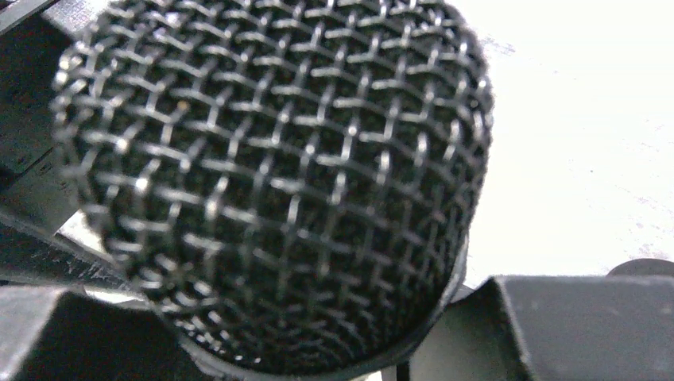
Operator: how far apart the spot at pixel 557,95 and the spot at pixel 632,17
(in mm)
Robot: Roughly 126 millimeters.
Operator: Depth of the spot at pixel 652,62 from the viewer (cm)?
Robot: Roughly 43.5 centimeters.
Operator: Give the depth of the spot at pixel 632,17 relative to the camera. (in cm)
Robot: Roughly 45.7 centimeters.
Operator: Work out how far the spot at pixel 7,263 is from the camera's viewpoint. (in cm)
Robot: Roughly 11.1 centimeters.
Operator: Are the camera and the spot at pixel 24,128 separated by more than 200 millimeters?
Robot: No.
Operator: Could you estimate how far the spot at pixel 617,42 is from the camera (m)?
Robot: Roughly 0.451 meters.
